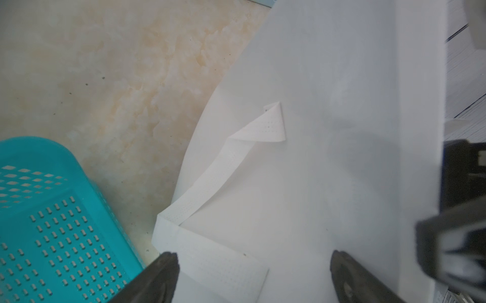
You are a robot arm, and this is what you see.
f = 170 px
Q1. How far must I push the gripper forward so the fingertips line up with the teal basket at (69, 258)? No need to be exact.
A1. 9 cm forward.

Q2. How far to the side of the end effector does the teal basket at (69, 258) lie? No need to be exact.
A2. Estimate: 24 cm left.

